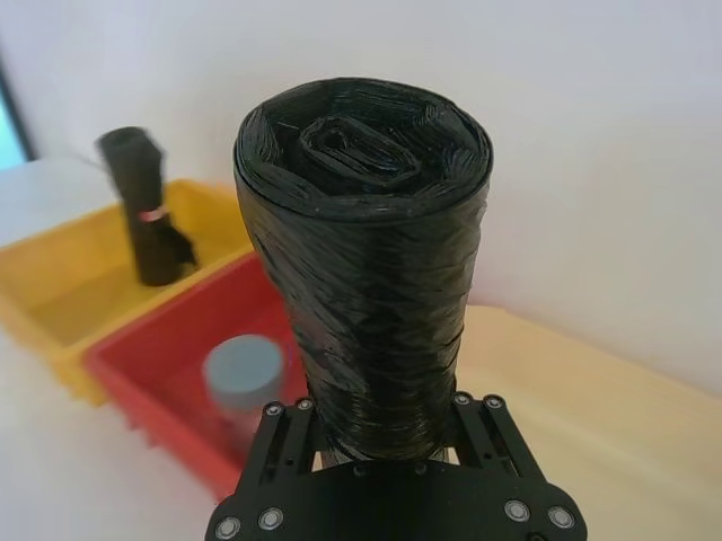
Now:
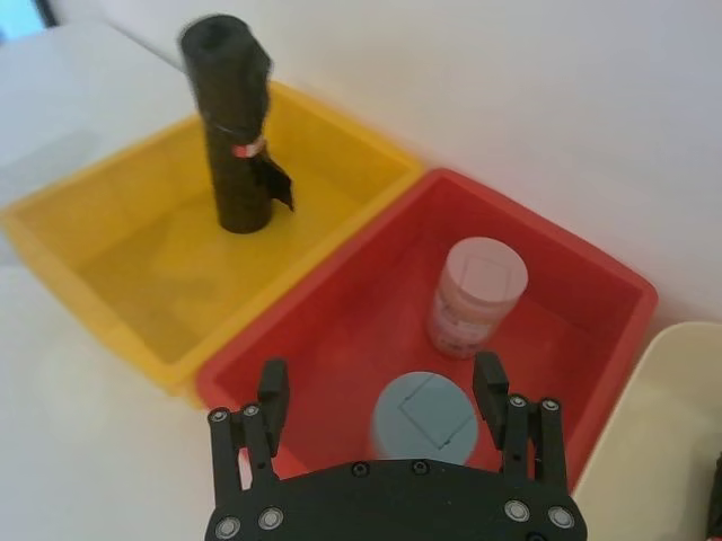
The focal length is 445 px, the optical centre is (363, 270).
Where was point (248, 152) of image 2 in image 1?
[150, 217]
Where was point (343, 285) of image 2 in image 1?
[218, 305]
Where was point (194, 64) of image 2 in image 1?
[106, 156]
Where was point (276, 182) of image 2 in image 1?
[177, 242]
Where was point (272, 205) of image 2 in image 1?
[180, 264]
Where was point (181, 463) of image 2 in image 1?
[75, 446]
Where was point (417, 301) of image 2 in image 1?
[288, 323]
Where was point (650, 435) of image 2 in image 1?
hidden
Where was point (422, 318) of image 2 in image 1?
[290, 334]
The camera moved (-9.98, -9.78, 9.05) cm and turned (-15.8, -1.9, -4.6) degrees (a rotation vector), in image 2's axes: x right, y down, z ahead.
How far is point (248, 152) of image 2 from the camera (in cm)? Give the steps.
Same point in image 1: (150, 217)
Lens distortion: small
Without the rotation = (150, 217) rotated by (15.8, 1.9, 4.6) degrees = (162, 69)
Disparity in x = 162 - 248 = -86 px
Pixels from centre = 162 - 363 = -201 px
Depth = (focal length · move right - pixels from centre · move ahead) / disparity = (445 · (-9.98) - (-201) · 9.05) / (-86) = (-4441.1 - (-1819.05)) / (-86) = -2622.05 / (-86) = 30.5 cm
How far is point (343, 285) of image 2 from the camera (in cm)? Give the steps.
Same point in image 1: (218, 305)
Lens distortion: small
Without the rotation = (218, 305) rotated by (15.8, 1.9, 4.6) degrees = (234, 170)
Disparity in y = 170 - 285 = -115 px
Pixels from centre = 170 - 270 = -100 px
Depth = (focal length · move down - pixels from centre · move ahead) / disparity = (445 · (-9.78) - (-100) · 9.05) / (-115) = (-4352.1 - (-905)) / (-115) = -3447.1 / (-115) = 30.0 cm
